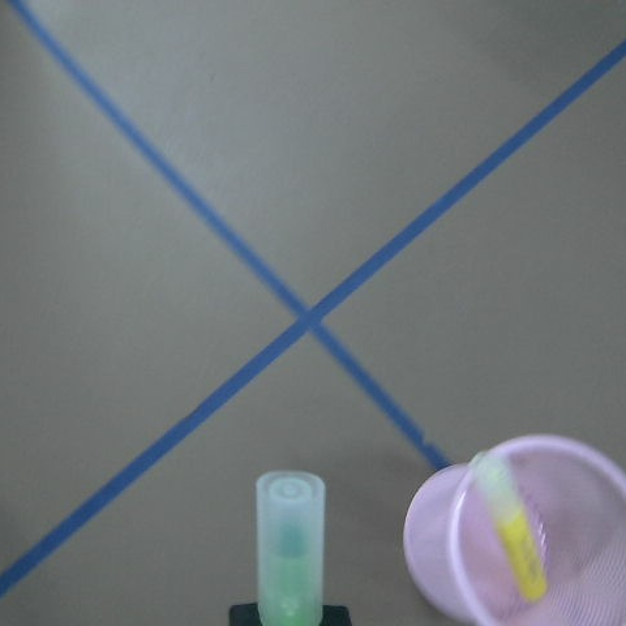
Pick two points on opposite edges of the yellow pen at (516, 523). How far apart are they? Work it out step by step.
True size ≈ 1.6 cm
Opposite edges: (497, 531), (527, 519)
Apparent size = √((527 - 497)² + (531 - 519)²) = 32 px
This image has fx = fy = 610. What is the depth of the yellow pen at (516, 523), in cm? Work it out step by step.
Depth = focal length × true size / apparent size = 610 × 1.6 / 32 = 30.5 cm
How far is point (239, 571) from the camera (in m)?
0.35
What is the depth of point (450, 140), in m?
0.44
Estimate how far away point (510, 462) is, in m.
0.30
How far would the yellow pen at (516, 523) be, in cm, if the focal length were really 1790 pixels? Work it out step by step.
Depth = focal length × true size / apparent size = 1790 × 1.6 / 32 = 89.5 cm
